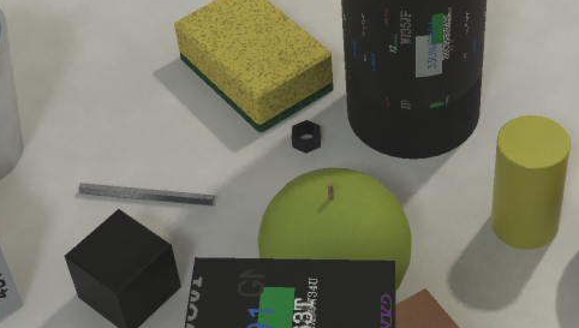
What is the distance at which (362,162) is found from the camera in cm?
67.9

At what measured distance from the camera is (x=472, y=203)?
654mm

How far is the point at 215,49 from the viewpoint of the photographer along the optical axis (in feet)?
2.304

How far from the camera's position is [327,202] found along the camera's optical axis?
57.1 centimetres

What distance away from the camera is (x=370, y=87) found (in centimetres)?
64.8

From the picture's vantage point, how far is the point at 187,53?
28.65 inches

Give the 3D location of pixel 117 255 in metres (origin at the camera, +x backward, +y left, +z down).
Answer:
(-0.599, 0.085, 0.045)

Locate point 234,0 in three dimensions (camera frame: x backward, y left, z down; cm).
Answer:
(-73.0, 3.3, -9.9)

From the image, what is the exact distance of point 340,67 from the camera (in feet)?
2.394

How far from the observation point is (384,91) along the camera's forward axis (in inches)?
25.33

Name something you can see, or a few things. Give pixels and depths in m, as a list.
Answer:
- nut [308, 142]: 0.680 m
- cylinder [529, 182]: 0.591 m
